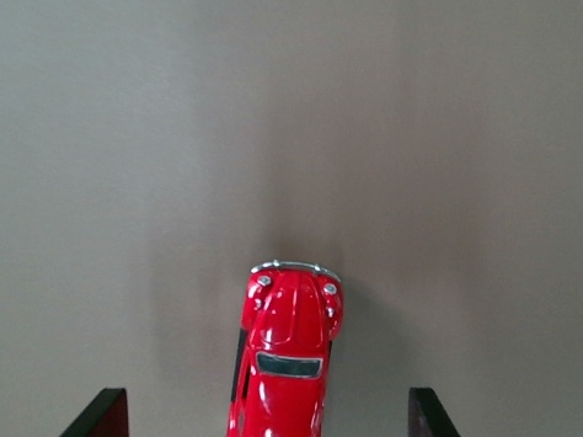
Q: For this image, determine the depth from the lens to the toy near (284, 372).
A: ~200 mm
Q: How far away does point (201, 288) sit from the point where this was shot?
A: ~234 mm
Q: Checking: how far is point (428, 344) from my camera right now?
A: ~247 mm
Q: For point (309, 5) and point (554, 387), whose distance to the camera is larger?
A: point (554, 387)
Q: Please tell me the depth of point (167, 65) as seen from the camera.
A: ~220 mm
